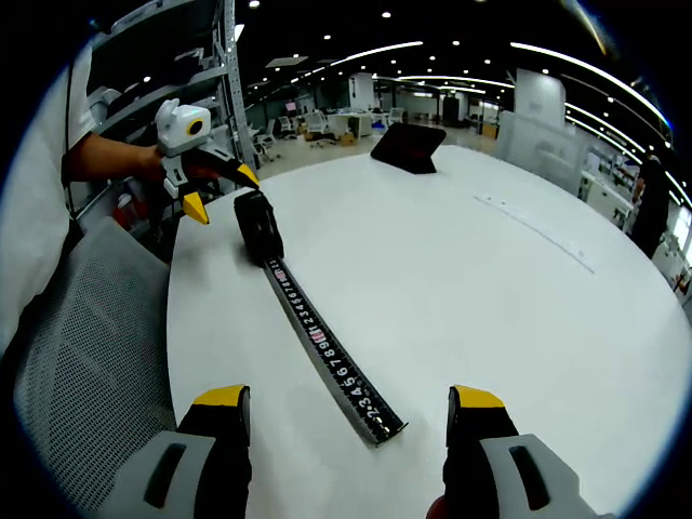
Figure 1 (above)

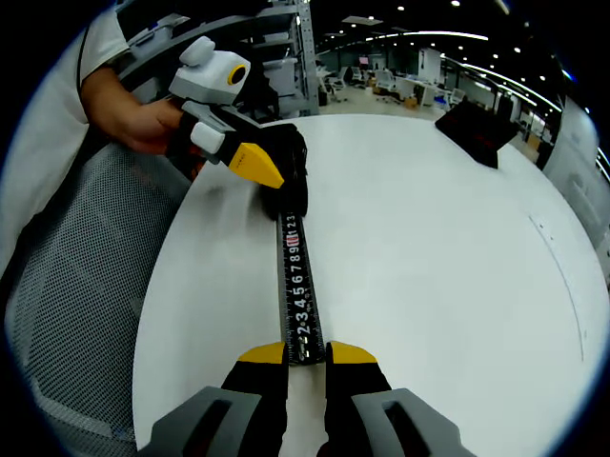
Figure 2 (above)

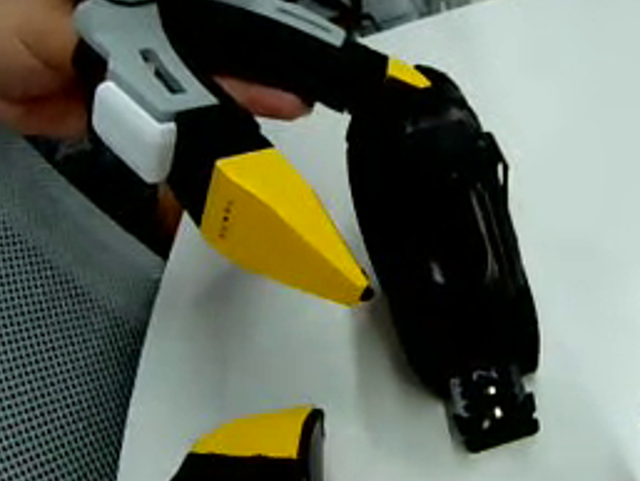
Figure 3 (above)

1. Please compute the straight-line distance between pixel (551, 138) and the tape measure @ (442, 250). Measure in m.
0.155 m.
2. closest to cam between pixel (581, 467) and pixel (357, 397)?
Pixel (581, 467).
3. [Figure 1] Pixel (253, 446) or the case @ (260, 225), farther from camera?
The case @ (260, 225).
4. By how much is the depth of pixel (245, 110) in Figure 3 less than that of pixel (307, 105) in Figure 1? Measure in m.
4.486 m.
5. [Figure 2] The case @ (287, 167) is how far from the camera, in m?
0.176 m.
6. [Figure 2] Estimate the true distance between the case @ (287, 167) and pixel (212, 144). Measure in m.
0.074 m.
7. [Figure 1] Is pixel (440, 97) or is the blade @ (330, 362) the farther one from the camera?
Pixel (440, 97).
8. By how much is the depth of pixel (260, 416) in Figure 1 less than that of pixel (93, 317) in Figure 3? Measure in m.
0.128 m.
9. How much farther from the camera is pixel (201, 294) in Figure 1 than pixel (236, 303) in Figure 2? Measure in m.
0.098 m.
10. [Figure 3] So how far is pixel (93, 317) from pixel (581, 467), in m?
0.243 m.
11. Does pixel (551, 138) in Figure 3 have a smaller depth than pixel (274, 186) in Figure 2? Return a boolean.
False
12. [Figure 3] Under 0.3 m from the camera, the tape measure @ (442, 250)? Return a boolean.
True
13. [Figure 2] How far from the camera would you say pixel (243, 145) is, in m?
0.152 m.
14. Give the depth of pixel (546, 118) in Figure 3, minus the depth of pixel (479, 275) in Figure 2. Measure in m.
0.128 m.
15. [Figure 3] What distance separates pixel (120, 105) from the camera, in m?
0.140 m.
